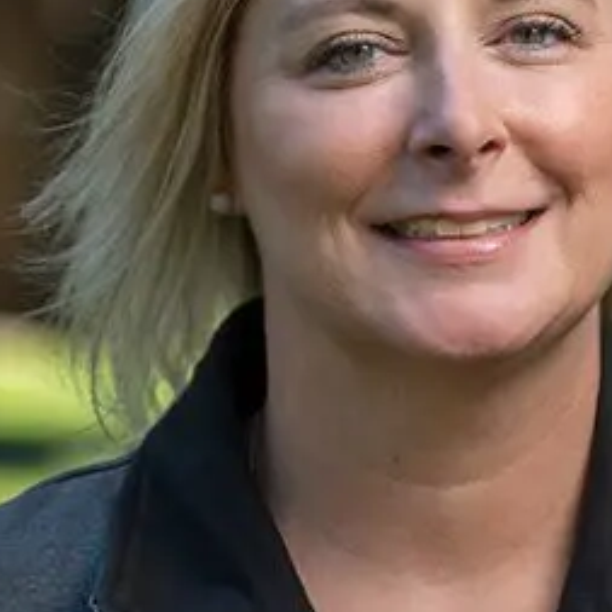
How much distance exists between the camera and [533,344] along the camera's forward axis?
8.17ft

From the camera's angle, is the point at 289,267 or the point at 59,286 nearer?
the point at 289,267

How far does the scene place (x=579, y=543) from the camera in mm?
2524

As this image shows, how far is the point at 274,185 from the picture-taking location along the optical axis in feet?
8.25

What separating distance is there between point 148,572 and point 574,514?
0.34 metres

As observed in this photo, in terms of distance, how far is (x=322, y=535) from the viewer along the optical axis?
102 inches

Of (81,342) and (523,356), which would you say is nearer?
(523,356)

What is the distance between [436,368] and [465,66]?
0.23 metres

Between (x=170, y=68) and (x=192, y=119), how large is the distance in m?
0.05

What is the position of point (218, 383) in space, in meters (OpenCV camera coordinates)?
(-0.07, 0.06, 2.67)

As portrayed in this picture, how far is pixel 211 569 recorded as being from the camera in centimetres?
251

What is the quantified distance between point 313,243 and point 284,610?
0.27 meters

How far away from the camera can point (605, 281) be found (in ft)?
8.30

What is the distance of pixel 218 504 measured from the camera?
8.39 feet

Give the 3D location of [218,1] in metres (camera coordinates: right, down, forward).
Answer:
(-0.07, -0.23, 2.57)

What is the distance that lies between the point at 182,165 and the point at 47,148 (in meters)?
1.21

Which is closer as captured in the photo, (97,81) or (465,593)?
(465,593)

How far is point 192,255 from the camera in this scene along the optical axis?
284cm

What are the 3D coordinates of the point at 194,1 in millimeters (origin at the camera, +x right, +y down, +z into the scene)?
(-85, -234, 2569)

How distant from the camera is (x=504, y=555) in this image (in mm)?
2560
